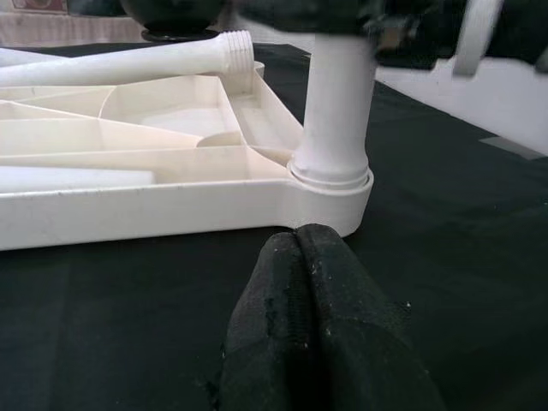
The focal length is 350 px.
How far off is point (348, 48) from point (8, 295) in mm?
213

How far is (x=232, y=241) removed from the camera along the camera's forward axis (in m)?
0.22

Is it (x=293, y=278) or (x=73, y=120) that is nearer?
(x=293, y=278)

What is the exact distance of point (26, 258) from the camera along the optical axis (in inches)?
7.77

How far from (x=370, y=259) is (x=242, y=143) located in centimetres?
12.1

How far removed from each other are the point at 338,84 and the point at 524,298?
164mm

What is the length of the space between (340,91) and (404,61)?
36 mm

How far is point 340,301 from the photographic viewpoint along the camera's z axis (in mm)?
63

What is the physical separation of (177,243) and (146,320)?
0.06m

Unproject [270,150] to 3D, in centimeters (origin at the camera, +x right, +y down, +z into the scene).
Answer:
(-0.5, -3.9, 24.8)

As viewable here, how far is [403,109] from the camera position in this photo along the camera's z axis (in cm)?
50.9

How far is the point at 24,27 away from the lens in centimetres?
120.1

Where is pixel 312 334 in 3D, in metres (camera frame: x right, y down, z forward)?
(0.006, 0.023, 0.061)

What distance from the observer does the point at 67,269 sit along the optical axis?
19.2cm

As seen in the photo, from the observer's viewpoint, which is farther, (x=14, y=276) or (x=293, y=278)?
(x=14, y=276)

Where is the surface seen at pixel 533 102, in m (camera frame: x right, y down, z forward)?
(0.287, -0.115, 0.386)

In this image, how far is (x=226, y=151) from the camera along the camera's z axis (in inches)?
9.26

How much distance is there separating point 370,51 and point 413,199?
0.483 ft

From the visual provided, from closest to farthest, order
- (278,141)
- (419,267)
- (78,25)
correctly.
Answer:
(419,267)
(278,141)
(78,25)

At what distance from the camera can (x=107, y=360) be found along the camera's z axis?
0.15 metres

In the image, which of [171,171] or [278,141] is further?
[278,141]

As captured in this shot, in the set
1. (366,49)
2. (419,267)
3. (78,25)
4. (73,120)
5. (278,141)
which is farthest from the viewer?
(78,25)

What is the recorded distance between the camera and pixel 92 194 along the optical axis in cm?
19.1
